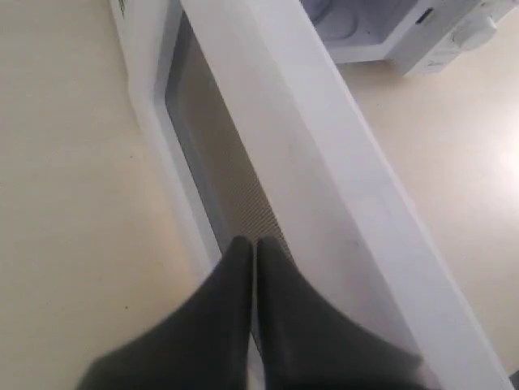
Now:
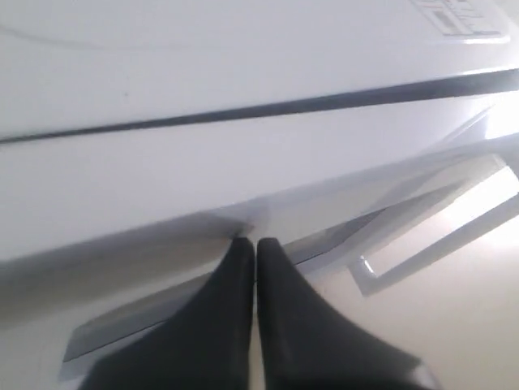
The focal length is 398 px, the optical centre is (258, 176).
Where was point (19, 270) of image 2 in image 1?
out of view
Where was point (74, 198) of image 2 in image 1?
out of view
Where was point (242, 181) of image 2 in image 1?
out of view
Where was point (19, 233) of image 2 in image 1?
out of view
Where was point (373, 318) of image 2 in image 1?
[410, 131]
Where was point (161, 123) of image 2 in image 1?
out of view
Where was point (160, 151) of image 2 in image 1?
out of view
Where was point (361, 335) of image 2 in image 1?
on the gripper
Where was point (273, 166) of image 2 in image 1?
out of view
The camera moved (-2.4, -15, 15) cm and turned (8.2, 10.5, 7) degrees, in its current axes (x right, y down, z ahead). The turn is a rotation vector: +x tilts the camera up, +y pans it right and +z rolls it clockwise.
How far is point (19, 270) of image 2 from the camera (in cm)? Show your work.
Same point in image 1: out of view, so can't triangulate
Estimated depth ≈ 7.9 cm
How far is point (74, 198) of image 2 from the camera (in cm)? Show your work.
Same point in image 1: out of view, so can't triangulate
Estimated depth ≈ 8.4 cm
